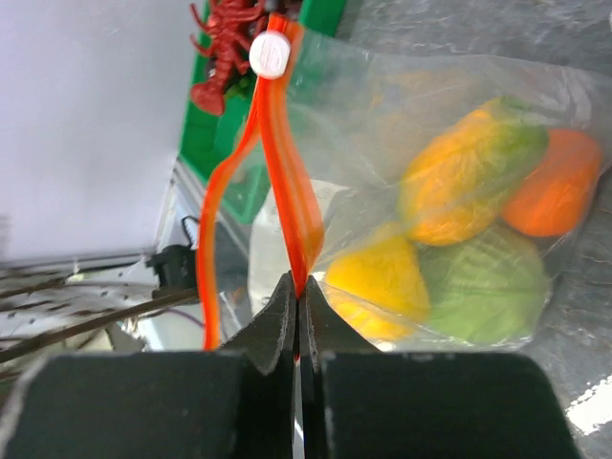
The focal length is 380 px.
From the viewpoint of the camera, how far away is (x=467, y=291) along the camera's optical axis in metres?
0.289

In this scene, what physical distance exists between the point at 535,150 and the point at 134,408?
1.025ft

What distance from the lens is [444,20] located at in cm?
35.1

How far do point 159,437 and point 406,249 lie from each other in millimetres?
267

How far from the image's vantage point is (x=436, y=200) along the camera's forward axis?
0.279m

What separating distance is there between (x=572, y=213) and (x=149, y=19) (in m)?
0.652

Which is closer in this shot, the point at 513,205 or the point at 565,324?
the point at 513,205

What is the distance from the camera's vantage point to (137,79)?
65.9cm

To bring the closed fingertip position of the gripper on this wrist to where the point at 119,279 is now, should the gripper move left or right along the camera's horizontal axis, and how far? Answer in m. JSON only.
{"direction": "left", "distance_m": 0.256}

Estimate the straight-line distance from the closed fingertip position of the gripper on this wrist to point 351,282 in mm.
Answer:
121

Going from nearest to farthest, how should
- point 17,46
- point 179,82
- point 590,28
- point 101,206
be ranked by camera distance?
point 590,28, point 17,46, point 179,82, point 101,206

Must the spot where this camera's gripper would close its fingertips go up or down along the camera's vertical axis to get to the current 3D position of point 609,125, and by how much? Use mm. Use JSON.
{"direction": "up", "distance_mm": 96}

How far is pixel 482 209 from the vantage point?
0.896ft

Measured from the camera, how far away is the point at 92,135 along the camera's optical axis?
0.681m

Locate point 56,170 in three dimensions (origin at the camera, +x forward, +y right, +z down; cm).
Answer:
(68.7, -45.9, -11.1)

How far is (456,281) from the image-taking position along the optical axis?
0.288 metres

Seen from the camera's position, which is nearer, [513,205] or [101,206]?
[513,205]

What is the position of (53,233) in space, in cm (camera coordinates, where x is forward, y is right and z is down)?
(76.9, -52.1, 0.7)

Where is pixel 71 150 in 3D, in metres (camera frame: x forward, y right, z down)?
(0.679, -0.427, -0.146)

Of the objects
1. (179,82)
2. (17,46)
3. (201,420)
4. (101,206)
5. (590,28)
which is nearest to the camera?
(201,420)

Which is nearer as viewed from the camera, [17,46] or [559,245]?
[559,245]

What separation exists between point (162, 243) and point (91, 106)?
35.9cm

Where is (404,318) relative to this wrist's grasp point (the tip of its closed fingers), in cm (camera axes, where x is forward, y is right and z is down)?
(12.5, 7.6, 4.4)

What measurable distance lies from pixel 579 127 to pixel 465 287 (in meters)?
0.146

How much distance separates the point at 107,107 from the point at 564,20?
0.672 meters

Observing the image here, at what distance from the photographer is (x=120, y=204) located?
813 millimetres

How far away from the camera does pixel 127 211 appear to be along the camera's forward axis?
0.836 meters
